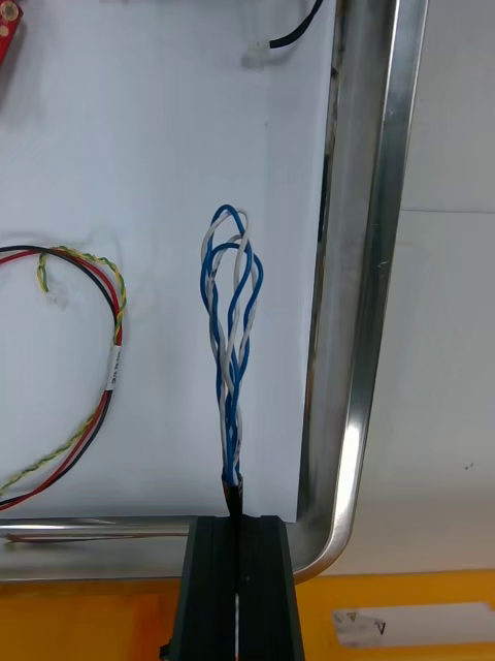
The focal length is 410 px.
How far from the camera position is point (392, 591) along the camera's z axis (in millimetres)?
243

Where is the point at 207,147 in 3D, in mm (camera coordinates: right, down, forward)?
(-13, -75, 167)

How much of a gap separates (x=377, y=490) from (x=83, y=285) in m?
0.194

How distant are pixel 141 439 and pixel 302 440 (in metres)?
0.084

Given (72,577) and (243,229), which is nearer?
(243,229)

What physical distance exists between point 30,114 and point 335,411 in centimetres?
17.9

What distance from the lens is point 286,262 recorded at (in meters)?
0.185

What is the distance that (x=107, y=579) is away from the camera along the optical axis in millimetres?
203

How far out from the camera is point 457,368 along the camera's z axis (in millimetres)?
210

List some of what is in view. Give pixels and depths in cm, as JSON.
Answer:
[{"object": "metal tray", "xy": [356, 340], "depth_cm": 16.8}]

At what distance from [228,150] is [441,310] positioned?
0.415ft

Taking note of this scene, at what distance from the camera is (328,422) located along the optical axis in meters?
0.194

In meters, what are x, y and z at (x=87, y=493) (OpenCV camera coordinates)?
(-0.082, 0.088, 0.219)

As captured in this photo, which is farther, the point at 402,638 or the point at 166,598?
the point at 166,598

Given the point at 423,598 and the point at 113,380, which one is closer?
the point at 113,380

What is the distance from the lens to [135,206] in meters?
0.173

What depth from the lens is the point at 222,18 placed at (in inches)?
6.01

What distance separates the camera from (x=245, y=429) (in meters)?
0.212
